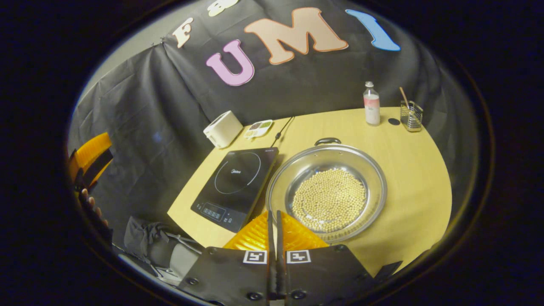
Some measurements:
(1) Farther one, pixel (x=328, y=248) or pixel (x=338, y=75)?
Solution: Pixel (x=338, y=75).
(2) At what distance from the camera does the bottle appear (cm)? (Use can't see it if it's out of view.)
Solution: 38.6 centimetres.
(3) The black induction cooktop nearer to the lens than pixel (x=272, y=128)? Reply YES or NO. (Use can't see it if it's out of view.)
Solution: YES.
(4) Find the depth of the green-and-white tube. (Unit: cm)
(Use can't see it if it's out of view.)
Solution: can't see it
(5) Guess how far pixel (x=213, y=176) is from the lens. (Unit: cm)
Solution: 47.5 centimetres.
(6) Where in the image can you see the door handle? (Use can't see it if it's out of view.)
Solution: can't see it
